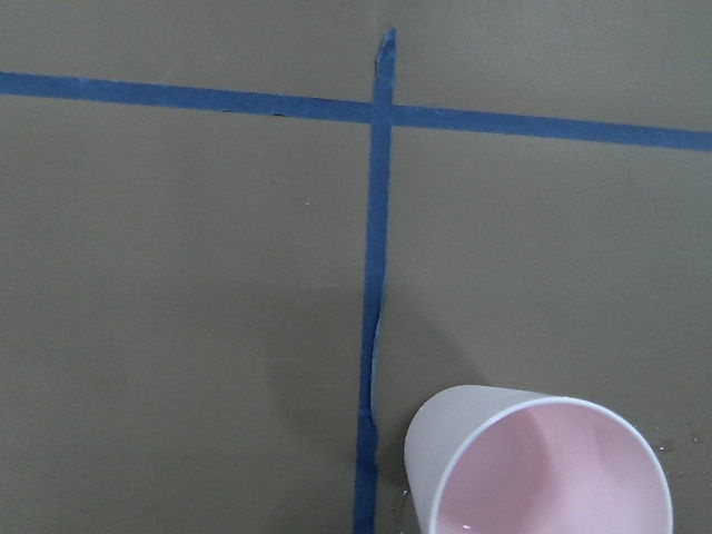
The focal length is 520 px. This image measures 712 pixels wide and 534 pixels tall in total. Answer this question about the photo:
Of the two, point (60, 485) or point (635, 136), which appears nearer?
point (60, 485)

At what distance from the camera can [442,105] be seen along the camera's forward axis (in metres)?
0.246

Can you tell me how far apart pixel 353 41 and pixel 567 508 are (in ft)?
0.749

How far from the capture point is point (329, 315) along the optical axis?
0.769ft

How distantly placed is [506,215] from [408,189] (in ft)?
0.161

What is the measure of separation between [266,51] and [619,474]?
23.2 cm

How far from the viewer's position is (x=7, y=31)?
22.5 centimetres

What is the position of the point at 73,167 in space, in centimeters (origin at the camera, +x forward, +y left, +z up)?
(22.5, 12.3, 4.4)

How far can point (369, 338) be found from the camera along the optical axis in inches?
9.29

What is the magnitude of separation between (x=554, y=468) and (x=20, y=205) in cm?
25.9

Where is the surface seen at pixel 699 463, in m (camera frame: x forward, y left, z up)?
(0.252, -0.168, -0.095)

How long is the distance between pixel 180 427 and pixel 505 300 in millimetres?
158

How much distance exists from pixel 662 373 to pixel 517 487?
9.2 centimetres

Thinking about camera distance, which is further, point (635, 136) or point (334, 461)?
point (635, 136)

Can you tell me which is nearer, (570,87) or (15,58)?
(15,58)

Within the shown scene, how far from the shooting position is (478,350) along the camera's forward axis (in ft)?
0.793

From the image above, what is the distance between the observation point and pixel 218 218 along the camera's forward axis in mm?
231

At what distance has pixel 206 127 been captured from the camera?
0.233 meters

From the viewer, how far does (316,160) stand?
0.238m

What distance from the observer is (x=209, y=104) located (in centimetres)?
23.3

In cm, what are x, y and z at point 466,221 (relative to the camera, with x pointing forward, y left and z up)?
(24.4, -5.2, 2.2)
